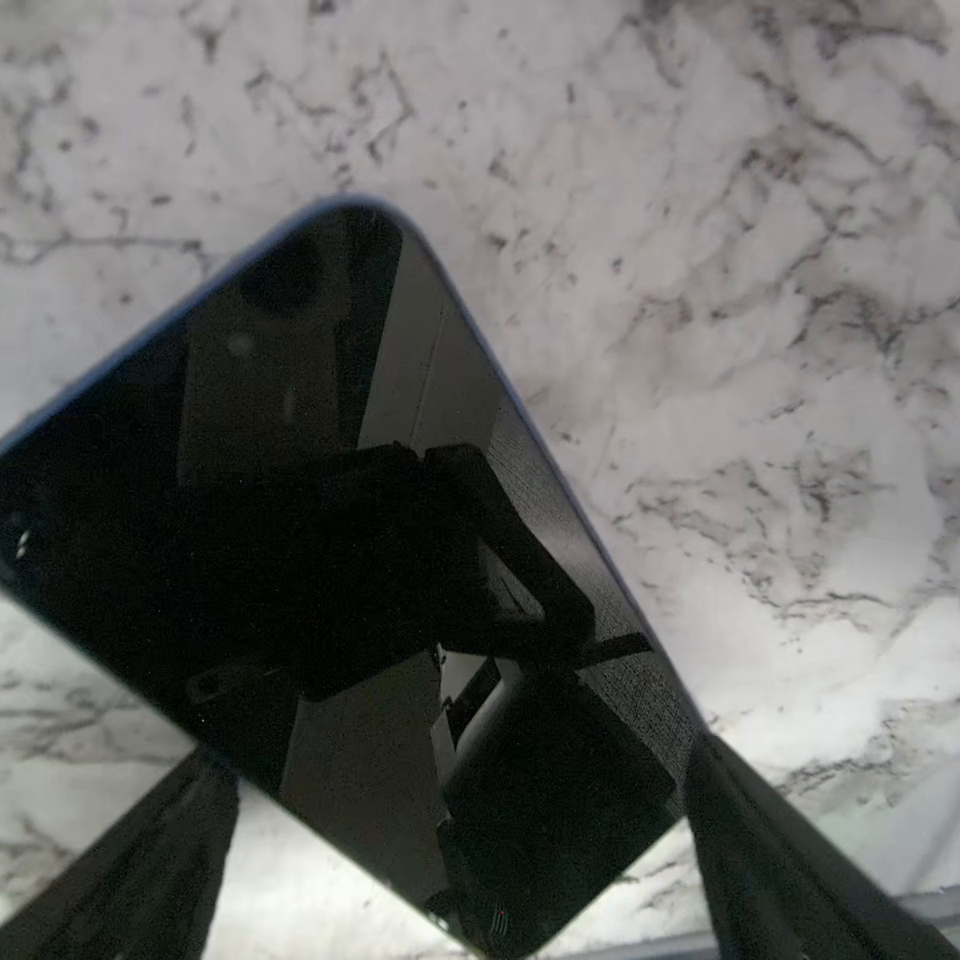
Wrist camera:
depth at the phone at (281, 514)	8.1cm
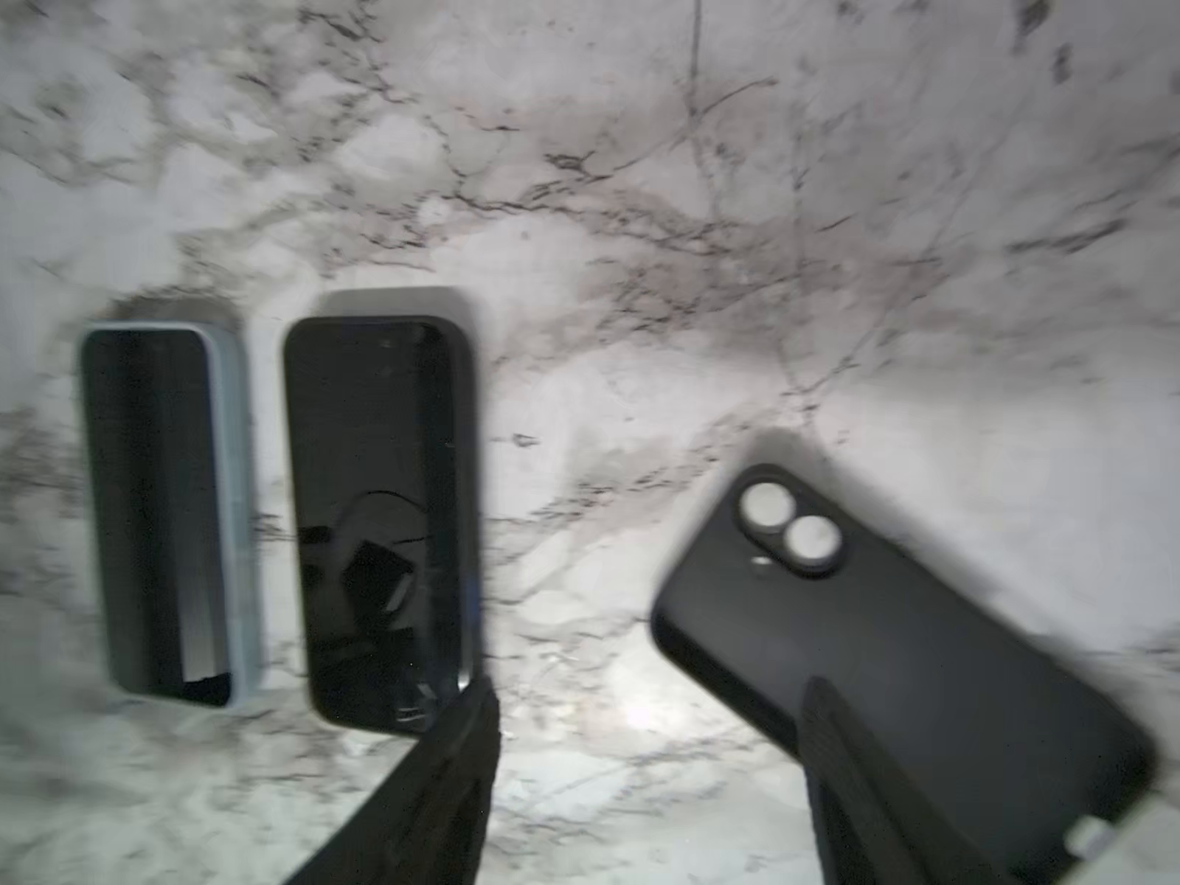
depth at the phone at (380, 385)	17.8cm
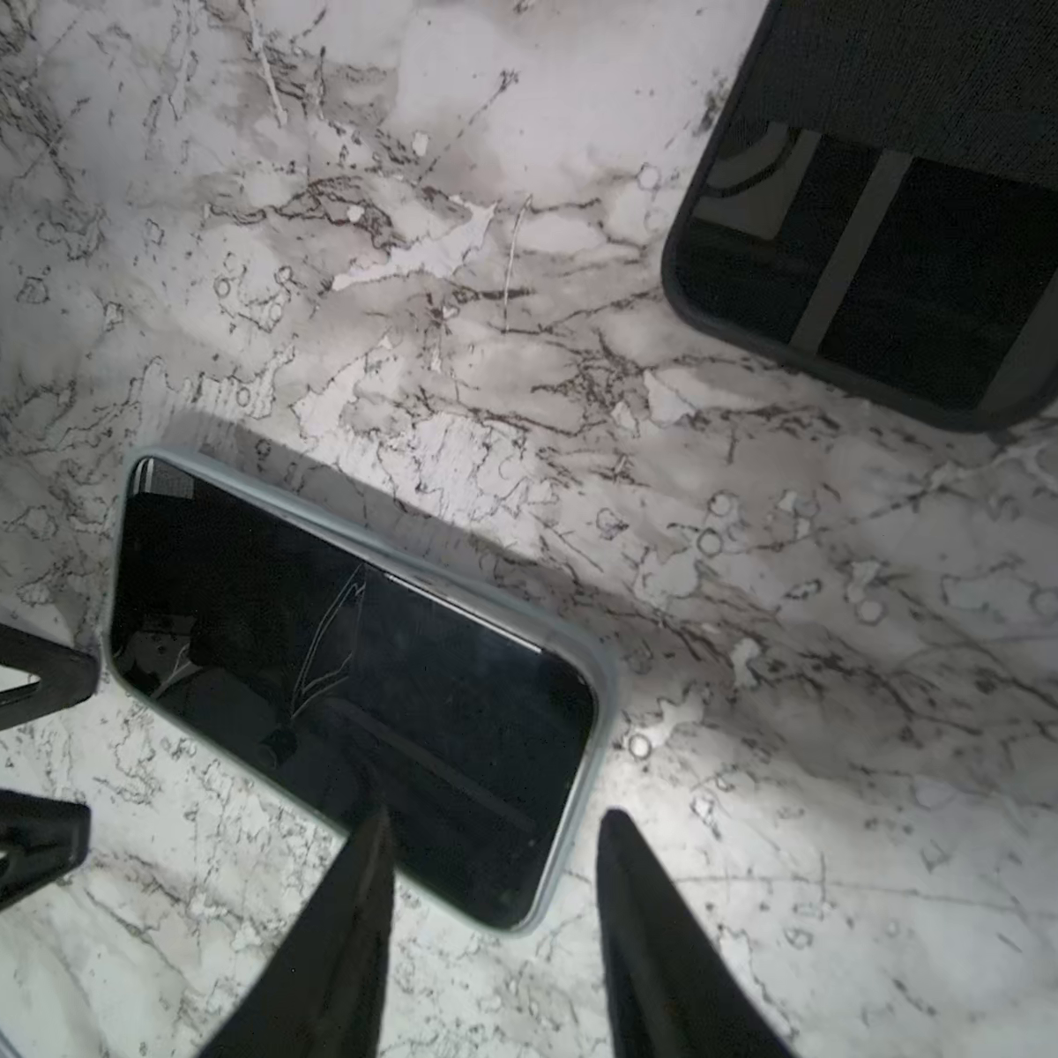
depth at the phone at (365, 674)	15.5cm
